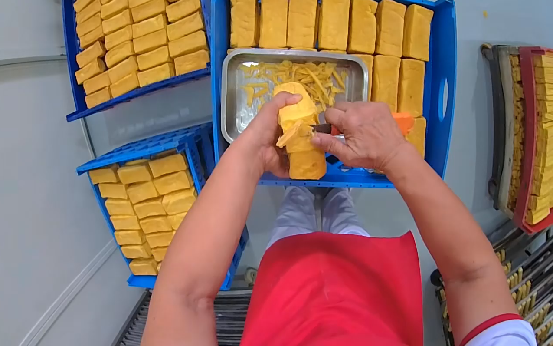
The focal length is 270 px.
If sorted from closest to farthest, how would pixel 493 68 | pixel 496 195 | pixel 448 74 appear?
pixel 448 74 → pixel 493 68 → pixel 496 195

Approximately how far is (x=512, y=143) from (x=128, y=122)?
1.692 m

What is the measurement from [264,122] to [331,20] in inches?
13.00

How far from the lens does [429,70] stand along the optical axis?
1.850 ft

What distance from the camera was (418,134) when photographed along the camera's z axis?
1.908 feet

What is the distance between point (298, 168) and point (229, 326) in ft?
3.084

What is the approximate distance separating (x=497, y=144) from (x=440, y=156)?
2.312 feet

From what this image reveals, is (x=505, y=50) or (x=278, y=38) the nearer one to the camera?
(x=278, y=38)

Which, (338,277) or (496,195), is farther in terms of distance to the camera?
(496,195)

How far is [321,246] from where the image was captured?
626mm

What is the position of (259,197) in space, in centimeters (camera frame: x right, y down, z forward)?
(-7.2, 10.5, 114.1)

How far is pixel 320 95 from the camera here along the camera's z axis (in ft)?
1.837

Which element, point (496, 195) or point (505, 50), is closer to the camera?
point (505, 50)

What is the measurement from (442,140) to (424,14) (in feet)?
0.998

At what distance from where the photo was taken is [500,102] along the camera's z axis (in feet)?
2.643

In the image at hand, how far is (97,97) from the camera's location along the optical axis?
79.8 centimetres

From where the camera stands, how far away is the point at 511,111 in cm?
75.2

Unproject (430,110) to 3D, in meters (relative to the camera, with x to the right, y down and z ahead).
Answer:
(0.397, -0.161, 0.592)

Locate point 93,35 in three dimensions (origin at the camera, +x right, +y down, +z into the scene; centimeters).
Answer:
(-69.0, -51.6, 73.0)

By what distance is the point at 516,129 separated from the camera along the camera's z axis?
761 mm

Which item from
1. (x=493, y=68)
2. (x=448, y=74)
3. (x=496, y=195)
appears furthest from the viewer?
(x=496, y=195)

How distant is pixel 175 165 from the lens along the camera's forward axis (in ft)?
2.606

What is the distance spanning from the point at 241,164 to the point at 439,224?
0.271m
